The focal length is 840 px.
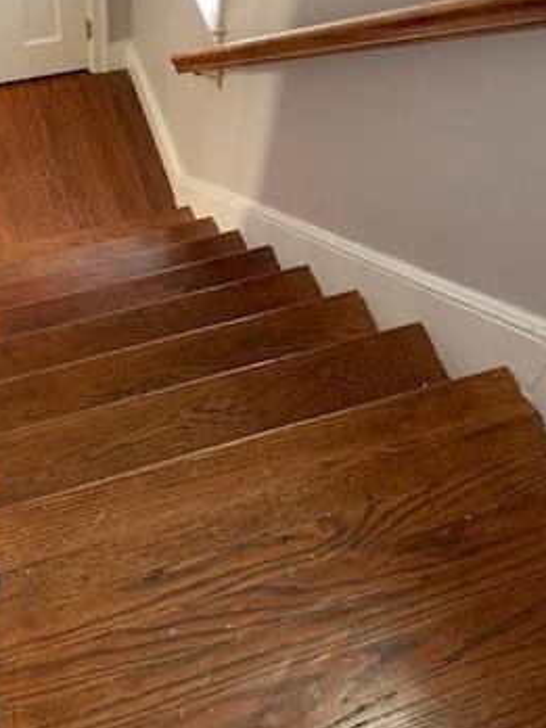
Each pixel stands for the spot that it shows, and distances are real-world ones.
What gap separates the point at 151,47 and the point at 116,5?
14.2 inches

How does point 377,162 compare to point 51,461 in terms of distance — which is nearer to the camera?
point 51,461

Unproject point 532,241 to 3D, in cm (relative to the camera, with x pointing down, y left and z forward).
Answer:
(-19, -40, 131)

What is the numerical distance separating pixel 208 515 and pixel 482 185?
26.9 inches

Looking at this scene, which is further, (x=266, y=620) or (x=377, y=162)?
(x=377, y=162)

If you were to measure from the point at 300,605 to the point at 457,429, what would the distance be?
0.38 metres

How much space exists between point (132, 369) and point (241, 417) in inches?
12.2

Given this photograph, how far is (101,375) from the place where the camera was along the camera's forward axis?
1.72 meters

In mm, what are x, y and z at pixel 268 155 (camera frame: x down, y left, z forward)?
(-571, 10, 2269)

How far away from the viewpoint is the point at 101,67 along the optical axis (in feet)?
12.1

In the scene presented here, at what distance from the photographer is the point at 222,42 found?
2.38 meters

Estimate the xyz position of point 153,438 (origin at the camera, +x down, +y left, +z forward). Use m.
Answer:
(0.13, 0.21, 1.50)

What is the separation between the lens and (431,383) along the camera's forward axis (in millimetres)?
1623

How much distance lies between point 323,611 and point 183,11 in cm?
223

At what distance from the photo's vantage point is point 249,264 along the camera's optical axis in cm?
233

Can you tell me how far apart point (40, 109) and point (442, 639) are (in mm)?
3081

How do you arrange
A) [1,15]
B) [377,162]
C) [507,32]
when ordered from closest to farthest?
[507,32], [377,162], [1,15]

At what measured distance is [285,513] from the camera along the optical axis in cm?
125

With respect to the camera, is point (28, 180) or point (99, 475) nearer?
point (99, 475)

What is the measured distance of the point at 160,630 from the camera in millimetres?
1126

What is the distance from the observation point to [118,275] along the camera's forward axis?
246 cm

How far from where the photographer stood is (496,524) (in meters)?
1.28

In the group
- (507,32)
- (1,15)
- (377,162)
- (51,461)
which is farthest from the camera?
(1,15)
